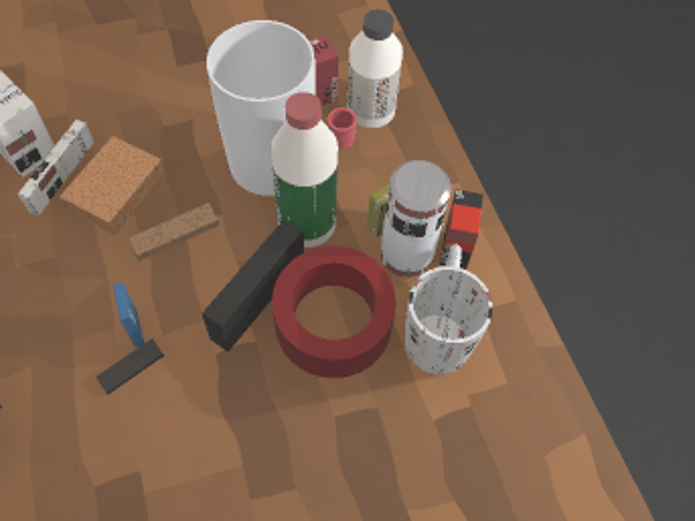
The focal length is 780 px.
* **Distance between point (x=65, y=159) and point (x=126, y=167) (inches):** 2.6
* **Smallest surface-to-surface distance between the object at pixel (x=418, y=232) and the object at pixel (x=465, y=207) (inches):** 0.3
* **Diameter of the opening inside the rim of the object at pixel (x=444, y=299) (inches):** 2.5
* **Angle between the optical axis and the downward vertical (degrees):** 28
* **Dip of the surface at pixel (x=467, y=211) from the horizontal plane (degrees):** 0
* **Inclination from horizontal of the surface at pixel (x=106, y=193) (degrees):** 0
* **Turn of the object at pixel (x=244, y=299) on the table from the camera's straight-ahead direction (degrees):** 32
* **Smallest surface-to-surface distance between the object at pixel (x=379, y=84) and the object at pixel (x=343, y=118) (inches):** 0.5
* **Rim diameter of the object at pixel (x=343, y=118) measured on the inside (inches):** 1.0
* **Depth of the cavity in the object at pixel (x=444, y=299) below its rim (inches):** 3.4
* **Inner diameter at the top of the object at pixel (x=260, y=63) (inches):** 3.7
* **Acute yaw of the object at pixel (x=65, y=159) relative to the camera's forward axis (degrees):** 20
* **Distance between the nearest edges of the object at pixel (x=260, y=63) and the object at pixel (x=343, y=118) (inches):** 0.8
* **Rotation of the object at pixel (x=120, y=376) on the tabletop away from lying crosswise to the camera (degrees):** 39
